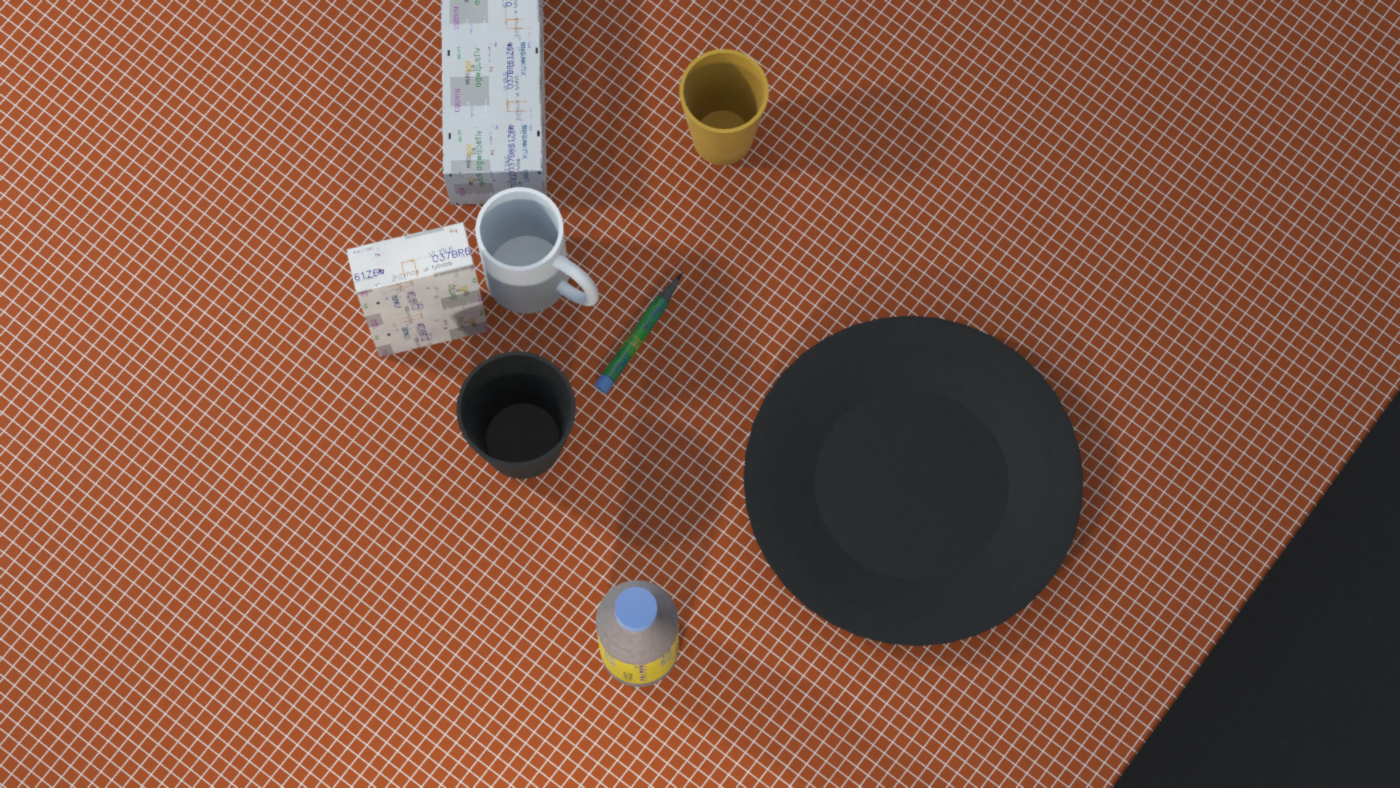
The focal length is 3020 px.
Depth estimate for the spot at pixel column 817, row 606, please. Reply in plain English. It's roughly 2.28 m from the lens.
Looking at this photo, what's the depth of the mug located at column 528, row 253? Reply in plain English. It's roughly 2.37 m from the lens.
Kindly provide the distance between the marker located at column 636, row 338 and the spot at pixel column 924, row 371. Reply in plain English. Around 0.22 m, point to point.
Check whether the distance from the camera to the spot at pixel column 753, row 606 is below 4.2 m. Yes.
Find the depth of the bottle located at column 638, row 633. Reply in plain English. Roughly 2.16 m.
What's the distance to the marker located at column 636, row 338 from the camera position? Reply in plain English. 2.35 m or so.
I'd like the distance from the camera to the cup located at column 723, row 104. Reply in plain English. Somewhere near 2.40 m.
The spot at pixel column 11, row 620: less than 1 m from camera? No.
